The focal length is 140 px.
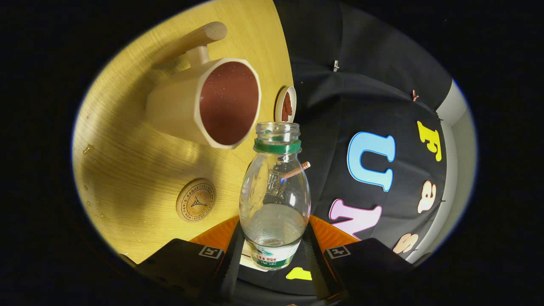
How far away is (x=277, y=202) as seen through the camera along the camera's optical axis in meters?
0.093

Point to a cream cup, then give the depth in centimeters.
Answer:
(178,106), 6.7 centimeters

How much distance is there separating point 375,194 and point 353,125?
17.13 inches

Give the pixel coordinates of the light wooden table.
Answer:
(123, 161)

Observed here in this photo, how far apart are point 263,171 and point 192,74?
3.61 inches

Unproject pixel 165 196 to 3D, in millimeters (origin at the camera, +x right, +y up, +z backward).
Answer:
(-157, -63, -146)

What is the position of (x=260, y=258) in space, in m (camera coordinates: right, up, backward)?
(-0.016, -0.119, -0.107)

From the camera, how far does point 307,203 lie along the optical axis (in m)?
0.102

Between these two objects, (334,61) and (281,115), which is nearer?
(281,115)

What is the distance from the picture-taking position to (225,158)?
28.3 cm

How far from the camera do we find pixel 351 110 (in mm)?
682

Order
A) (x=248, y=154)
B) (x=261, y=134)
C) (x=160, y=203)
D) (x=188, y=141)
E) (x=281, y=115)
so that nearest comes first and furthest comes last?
(x=261, y=134) → (x=160, y=203) → (x=188, y=141) → (x=248, y=154) → (x=281, y=115)

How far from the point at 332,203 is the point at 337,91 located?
2.529ft

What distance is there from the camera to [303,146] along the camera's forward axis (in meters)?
0.672

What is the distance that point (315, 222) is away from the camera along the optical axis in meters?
0.119

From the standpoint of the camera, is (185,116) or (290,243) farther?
(290,243)

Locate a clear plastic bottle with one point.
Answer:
(274, 199)

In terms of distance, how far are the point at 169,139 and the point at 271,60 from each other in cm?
40.9

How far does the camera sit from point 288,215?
3.68 inches

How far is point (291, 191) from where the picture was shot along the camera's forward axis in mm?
94

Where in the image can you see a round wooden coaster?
[196,199]

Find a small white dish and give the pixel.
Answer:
[285, 106]
